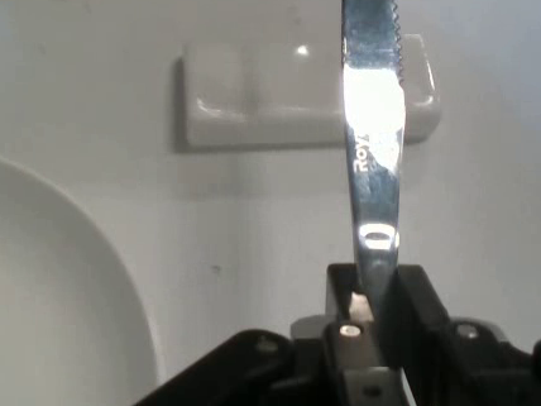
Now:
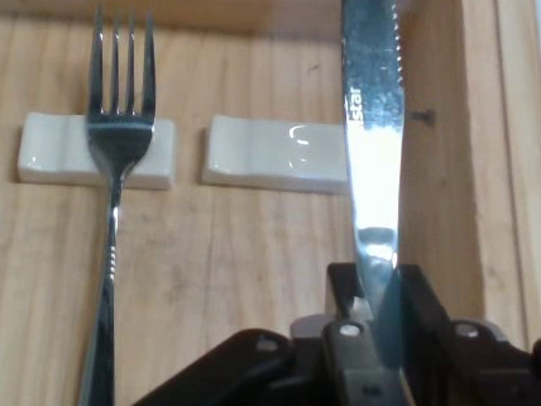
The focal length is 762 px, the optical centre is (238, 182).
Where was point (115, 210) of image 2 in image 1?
out of view
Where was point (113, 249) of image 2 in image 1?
out of view
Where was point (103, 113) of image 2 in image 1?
out of view
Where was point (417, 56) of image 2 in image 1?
out of view
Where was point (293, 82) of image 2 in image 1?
out of view
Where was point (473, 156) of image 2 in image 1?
out of view
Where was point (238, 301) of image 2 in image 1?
out of view
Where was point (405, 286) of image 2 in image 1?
on the gripper
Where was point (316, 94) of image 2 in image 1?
out of view
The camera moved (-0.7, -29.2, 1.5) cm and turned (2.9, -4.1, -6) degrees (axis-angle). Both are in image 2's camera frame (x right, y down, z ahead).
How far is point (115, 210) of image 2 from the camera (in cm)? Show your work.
In image 1: out of view, so can't triangulate
Depth ≈ 36.9 cm
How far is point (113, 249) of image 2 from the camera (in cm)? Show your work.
In image 1: out of view, so can't triangulate
Depth ≈ 36.7 cm
